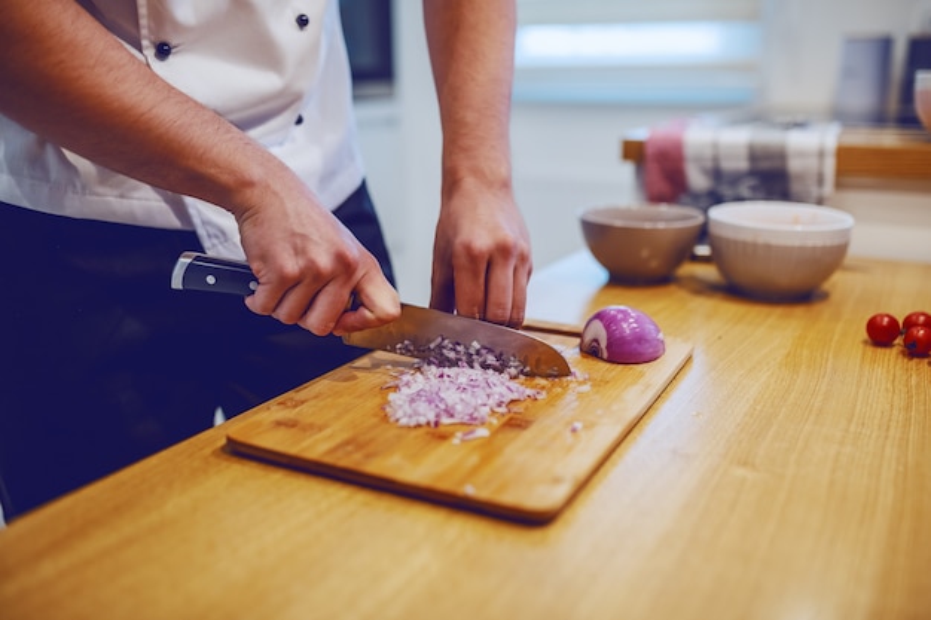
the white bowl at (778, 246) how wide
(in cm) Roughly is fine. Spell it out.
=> fourteen centimetres
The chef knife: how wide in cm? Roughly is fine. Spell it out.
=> four centimetres
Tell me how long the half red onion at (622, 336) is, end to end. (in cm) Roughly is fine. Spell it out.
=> seven centimetres
